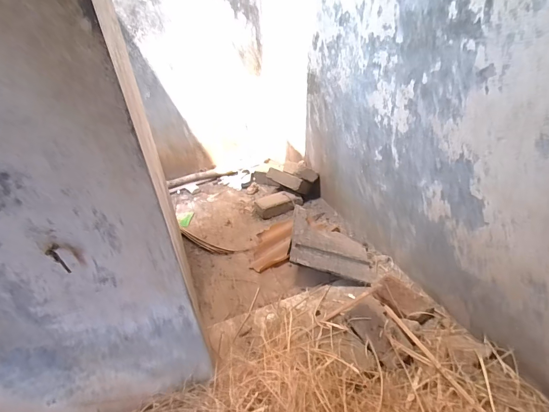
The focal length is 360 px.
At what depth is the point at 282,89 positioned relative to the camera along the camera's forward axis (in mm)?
2035

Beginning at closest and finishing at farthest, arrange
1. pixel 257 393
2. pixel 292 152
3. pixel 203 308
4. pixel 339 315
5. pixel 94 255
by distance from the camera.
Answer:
pixel 94 255
pixel 257 393
pixel 339 315
pixel 203 308
pixel 292 152

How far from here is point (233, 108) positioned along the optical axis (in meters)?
2.003

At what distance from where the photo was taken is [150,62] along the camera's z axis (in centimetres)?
174.8

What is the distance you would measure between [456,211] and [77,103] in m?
0.876

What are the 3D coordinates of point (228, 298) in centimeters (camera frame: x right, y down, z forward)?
(-15.9, 31.8, 122.3)

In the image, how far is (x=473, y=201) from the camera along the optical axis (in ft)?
2.837

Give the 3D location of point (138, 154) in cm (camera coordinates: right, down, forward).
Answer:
(-22.5, -8.5, 58.8)

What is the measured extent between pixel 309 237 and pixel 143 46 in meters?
1.215

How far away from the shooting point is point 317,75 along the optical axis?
143.0 cm

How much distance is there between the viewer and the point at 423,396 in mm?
849

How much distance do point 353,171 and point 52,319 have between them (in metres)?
1.053

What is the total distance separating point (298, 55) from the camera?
1.963 m

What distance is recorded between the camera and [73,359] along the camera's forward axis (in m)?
0.731

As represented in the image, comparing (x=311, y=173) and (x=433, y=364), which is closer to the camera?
(x=433, y=364)

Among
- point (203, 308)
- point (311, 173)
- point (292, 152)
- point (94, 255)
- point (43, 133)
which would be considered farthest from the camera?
point (292, 152)

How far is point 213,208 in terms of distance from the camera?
173.8 centimetres

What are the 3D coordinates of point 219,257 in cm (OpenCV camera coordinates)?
(-21.9, 20.8, 143.0)

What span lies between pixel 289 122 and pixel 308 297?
1.252 m

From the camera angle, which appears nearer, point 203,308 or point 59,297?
point 59,297

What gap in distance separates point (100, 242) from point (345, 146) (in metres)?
0.980

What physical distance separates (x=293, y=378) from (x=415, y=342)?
35.1 centimetres

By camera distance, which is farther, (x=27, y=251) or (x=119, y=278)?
(x=119, y=278)
